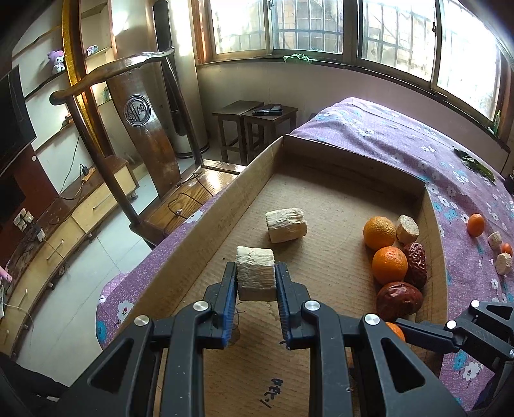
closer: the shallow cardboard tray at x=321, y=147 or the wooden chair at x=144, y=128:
shallow cardboard tray
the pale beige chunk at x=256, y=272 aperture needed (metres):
0.02
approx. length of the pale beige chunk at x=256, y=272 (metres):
0.03
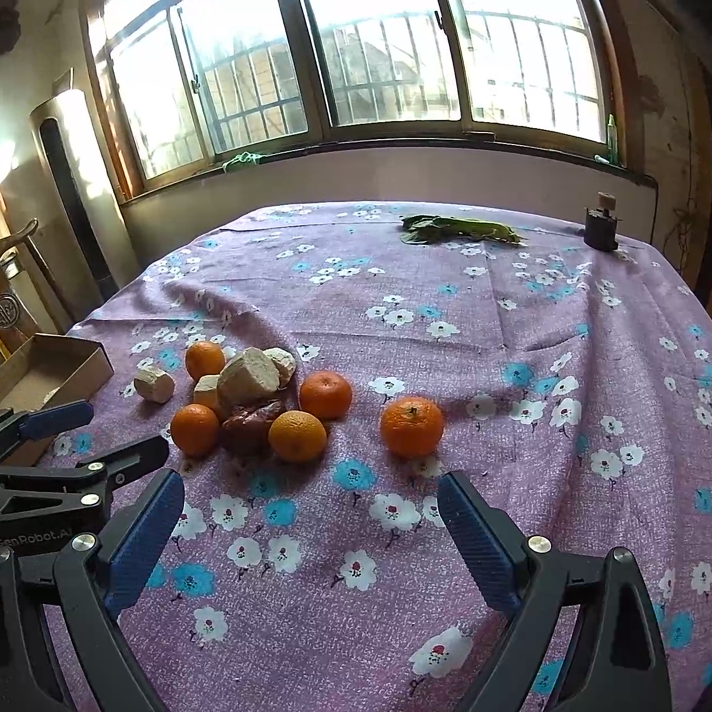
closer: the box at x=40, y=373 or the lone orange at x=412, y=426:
lone orange
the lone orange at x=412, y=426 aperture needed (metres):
0.04
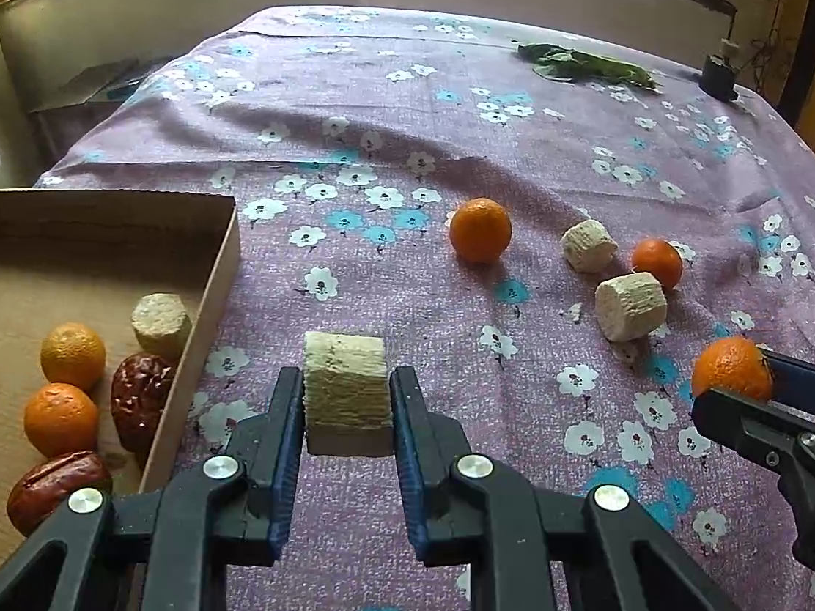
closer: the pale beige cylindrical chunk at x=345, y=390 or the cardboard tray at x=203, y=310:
pale beige cylindrical chunk
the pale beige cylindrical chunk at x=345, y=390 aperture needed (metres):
0.02
